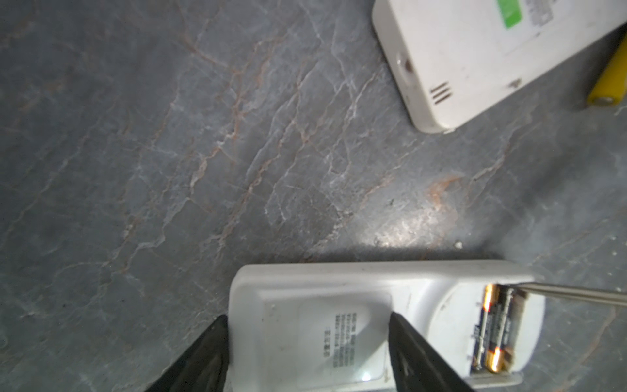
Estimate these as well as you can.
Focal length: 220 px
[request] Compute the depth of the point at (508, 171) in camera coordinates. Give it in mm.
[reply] 106
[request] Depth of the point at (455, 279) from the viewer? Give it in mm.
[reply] 93
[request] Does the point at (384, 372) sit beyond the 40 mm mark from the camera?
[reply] Yep
